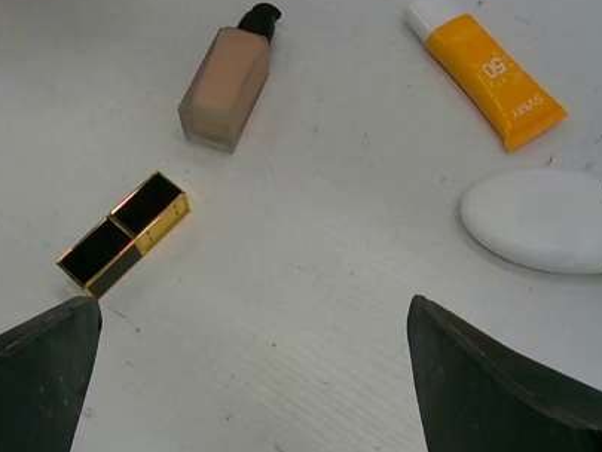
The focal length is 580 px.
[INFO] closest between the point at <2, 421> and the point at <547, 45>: the point at <2, 421>
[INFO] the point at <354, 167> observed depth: 349 mm
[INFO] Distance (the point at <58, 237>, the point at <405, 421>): 214 mm
